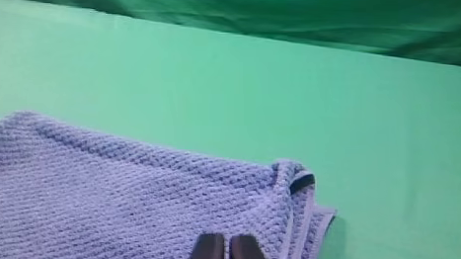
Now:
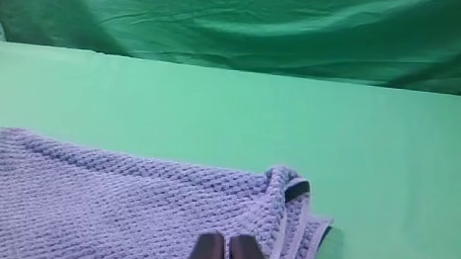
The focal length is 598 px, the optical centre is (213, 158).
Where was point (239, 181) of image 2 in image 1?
[246, 174]
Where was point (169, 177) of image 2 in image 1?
[179, 168]
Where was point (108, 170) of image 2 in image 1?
[120, 158]
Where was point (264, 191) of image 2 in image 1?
[270, 185]
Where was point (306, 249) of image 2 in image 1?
[311, 243]
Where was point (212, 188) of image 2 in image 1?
[221, 181]
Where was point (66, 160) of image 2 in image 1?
[79, 147]
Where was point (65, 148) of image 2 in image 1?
[77, 134]
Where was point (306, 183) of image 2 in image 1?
[311, 176]
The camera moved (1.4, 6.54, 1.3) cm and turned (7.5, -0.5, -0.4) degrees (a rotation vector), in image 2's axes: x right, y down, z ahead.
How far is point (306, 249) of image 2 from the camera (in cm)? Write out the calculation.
Same point in image 1: (311, 243)
Lens distortion: small
Corrected for the turn = (311, 243) rotated by (-7.5, 0.5, 0.4) degrees = (318, 326)
Parallax in y = 326 - 249 = 77 px
Pixels from centre = 326 - 158 = 168 px
Depth = (focal length * move down - pixels from centre * move ahead) / parallax = (598 * 6.54 - 168 * 1.3) / 77 = (3910.92 - 218.4) / 77 = 3692.52 / 77 = 48.0 cm
